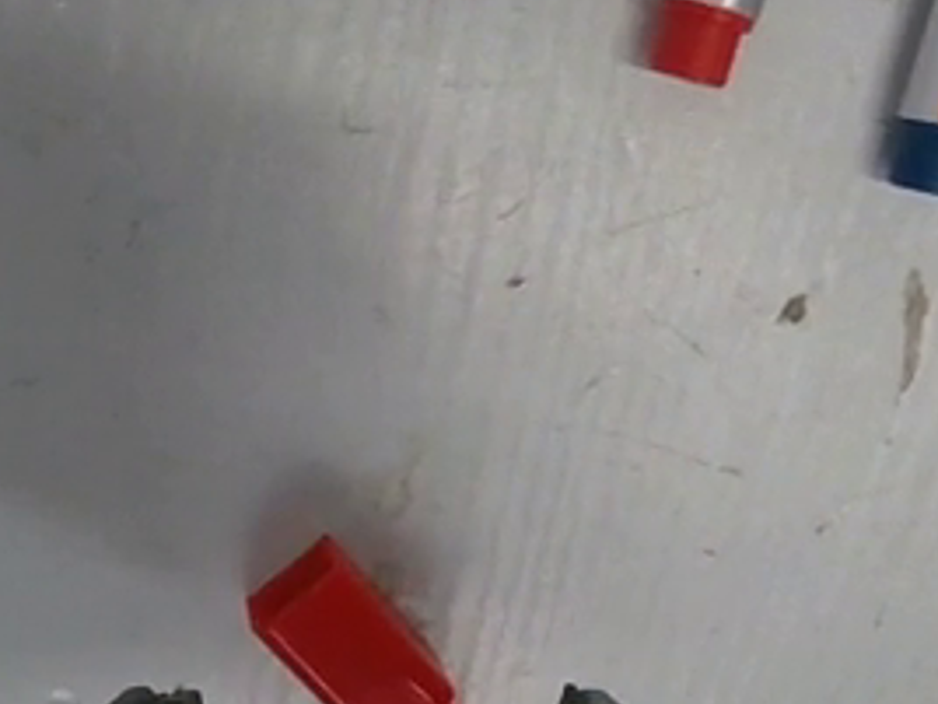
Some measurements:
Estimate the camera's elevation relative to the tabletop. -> The camera is at 15.3 centimeters.
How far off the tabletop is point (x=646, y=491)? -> It's 0.0 centimeters up.
